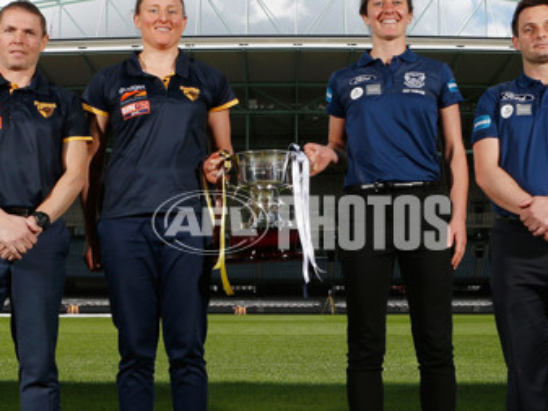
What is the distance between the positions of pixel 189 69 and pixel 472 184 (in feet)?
133

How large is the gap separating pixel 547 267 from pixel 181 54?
1.94 m

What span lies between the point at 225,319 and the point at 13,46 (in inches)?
925

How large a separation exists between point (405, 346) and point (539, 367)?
9.77 m

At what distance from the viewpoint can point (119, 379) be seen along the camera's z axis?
330cm

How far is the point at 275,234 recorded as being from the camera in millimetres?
3641

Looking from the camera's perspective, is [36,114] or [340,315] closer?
[36,114]

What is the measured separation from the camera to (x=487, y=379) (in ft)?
26.1

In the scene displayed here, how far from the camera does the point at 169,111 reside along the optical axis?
3341 mm

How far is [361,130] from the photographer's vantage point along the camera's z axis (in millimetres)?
3279

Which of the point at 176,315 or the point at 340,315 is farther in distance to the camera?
the point at 340,315

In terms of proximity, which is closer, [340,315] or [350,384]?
[350,384]

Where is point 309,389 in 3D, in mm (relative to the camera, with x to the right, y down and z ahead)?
(350, 1793, 7159)

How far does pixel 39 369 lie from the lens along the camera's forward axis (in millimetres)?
3238

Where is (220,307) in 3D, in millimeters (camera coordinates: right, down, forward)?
(-2352, 4513, 32528)

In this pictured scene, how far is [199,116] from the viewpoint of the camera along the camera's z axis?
3410mm

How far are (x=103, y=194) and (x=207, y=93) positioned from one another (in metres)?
0.68

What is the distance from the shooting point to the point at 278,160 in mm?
3398

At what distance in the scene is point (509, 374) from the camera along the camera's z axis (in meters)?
3.20

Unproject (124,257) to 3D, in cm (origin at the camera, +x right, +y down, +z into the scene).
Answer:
(-65, 23, 323)

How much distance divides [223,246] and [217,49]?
2258 cm
